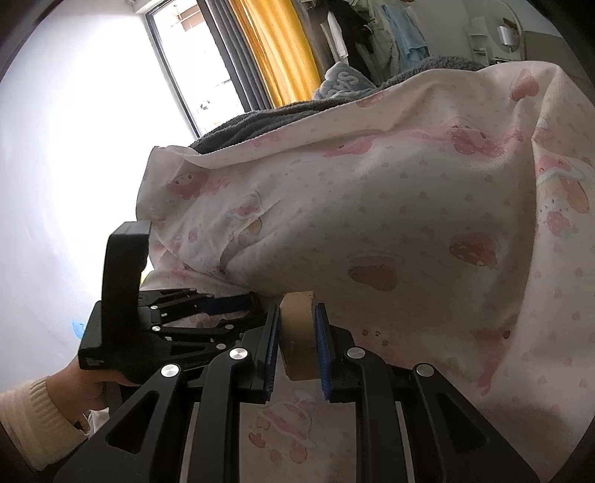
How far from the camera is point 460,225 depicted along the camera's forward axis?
0.091m

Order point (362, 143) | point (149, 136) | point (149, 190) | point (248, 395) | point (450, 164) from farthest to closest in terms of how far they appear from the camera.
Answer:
point (149, 136) > point (149, 190) > point (362, 143) > point (450, 164) > point (248, 395)

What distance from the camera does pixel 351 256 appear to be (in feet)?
0.445

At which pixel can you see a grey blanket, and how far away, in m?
(260, 123), 0.289 m

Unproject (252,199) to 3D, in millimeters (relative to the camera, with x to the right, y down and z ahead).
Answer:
(-39, -44, 192)

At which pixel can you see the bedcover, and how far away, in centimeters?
[372, 223], 11.9 centimeters

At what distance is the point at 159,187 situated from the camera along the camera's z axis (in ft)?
1.055

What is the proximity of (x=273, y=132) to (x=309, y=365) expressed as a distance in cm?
18.2

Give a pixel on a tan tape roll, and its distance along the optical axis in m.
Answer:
(298, 334), 0.112 m

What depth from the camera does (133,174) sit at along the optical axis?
1.219 meters

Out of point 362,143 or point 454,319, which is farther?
point 362,143

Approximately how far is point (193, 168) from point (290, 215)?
0.236 meters

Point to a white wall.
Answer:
[56, 186]

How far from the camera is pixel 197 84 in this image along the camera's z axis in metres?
1.931

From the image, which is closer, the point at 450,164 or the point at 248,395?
the point at 248,395

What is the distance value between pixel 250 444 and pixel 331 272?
14.3cm

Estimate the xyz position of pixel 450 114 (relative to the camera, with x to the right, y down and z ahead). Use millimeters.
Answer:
(97, -87, 102)

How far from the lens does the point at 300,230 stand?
0.482 ft

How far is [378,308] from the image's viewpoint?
148 mm

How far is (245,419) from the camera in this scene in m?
0.137

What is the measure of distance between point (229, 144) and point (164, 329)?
0.266 m
